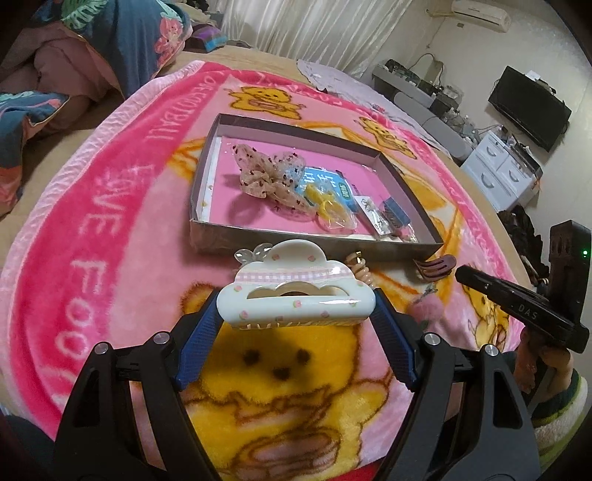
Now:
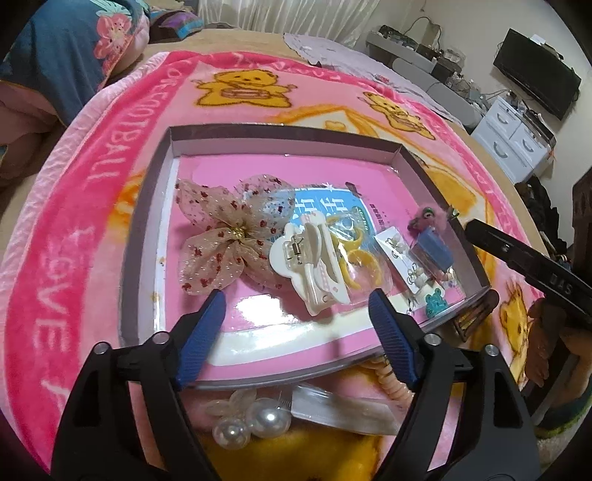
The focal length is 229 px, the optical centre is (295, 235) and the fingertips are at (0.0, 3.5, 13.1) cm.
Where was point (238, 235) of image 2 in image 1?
[268, 180]
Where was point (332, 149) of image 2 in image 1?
[328, 149]
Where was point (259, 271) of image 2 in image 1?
[285, 194]
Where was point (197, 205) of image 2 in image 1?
[246, 158]
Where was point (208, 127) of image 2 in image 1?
[246, 119]
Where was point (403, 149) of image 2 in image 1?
[383, 156]
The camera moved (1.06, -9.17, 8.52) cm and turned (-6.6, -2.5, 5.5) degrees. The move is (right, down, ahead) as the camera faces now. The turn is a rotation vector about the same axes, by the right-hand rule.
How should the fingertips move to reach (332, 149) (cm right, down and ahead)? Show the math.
Same point in image 1: (328, 149)
Lens distortion: too large to triangulate
Depth by eye ~ 26.7 cm
Right of the camera ~ 4.7 cm
Down from the camera ~ -10.7 cm
From the fingertips = (right, down, depth) - fingertips = (4.7, -10.7, 26.7) - (0.0, 3.5, 13.1) = (4.7, -14.2, 13.6) cm
Would the fingertips close on that exact spot? no
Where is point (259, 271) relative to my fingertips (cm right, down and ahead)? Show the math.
Same point in image 1: (285, 194)
Lens distortion: small
Corrected for the turn = (285, 194) rotated by (6.6, 2.5, -5.5) degrees = (290, 167)
Parallax in y = 167 - 271 = -104 px
Pixels from centre = 167 - 235 = -68 px
Depth = (focal length * move down - pixels from centre * move ahead) / parallax = (229 * (-9.17) - (-68) * 8.52) / (-104) = (-2099.93 - (-579.36)) / (-104) = -1520.57 / (-104) = 14.6 cm
Right of the camera = (x - centre x) * depth / focal length = (259 - 295) * 14.6 / 229 = -2.3 cm
Down from the camera = (y - centre y) * depth / focal length = (271 - 235) * 14.6 / 229 = 2.3 cm
From the fingertips = (right, down, depth) - fingertips = (-2.3, 2.3, 14.6) - (0.0, 3.5, 13.1) = (-2.3, -1.2, 1.5) cm
Would the fingertips close on that exact spot? no
